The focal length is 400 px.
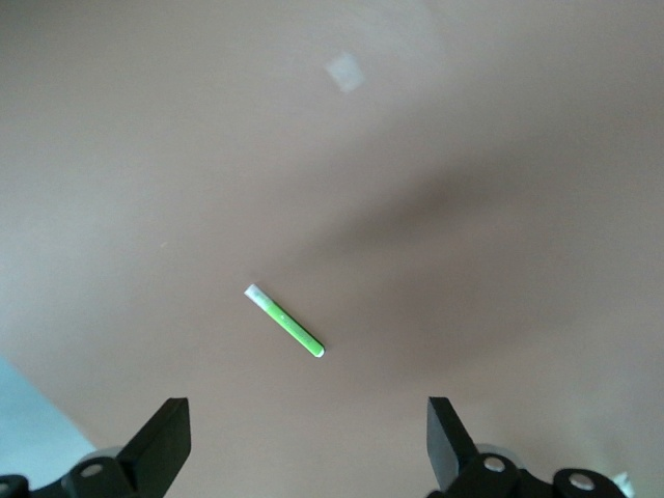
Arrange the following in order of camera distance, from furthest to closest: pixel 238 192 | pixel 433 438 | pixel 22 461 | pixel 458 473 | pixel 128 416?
pixel 22 461 > pixel 128 416 > pixel 238 192 > pixel 433 438 > pixel 458 473

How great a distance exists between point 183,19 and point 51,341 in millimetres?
503

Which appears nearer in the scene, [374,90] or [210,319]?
[374,90]

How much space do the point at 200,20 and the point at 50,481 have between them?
33.82 inches

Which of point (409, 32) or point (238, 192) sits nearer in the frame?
point (409, 32)

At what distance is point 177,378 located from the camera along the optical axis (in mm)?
592

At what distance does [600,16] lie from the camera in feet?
1.11

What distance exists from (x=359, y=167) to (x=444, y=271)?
0.15m

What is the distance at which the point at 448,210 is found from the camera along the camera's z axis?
42.9 cm

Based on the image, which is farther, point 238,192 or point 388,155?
point 238,192

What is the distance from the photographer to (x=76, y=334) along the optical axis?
585mm

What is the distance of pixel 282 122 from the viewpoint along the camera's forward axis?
41.5 centimetres

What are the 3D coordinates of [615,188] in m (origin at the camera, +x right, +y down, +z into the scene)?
(0.279, -0.065, 0.396)

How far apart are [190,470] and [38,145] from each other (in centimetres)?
55.0

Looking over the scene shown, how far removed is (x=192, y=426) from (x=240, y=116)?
0.49 meters

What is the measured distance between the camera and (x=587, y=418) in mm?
517

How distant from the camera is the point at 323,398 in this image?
0.57 m

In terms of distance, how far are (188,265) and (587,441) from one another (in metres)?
0.57

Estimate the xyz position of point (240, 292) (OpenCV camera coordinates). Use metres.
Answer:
(-0.121, 0.049, 0.512)

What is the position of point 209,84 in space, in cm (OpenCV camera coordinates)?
(-12.9, -17.3, 41.0)

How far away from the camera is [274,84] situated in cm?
40.1

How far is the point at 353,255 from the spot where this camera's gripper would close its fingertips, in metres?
0.31

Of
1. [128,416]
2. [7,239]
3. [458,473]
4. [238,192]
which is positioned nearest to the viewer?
[458,473]

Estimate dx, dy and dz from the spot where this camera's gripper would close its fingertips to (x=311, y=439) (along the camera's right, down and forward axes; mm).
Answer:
(-25, 219, 441)

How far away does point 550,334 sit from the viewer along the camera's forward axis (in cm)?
47.4

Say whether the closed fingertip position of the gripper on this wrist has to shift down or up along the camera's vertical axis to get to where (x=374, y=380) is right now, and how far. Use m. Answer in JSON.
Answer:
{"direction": "down", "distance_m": 0.109}

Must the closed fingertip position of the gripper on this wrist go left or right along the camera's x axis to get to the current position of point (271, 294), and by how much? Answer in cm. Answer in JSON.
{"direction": "left", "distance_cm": 7.0}
